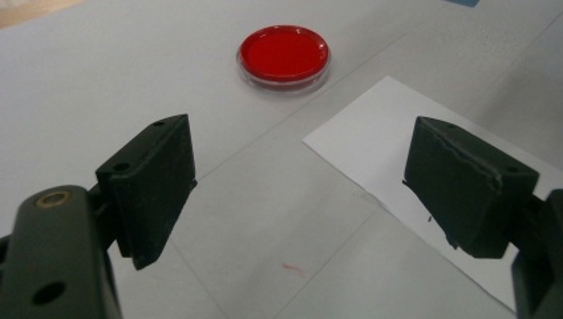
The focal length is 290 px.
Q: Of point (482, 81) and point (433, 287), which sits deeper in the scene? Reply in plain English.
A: Point (482, 81) is more distant.
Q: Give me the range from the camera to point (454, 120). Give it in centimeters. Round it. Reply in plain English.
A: It's about 22cm away.
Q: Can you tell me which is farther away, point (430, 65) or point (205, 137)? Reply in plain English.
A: Probably point (430, 65).
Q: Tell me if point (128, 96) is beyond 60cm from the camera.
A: Nope
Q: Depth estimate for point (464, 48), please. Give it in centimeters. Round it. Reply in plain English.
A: I'd estimate 27cm.
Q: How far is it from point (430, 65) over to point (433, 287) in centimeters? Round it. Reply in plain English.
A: Estimated: 19cm.
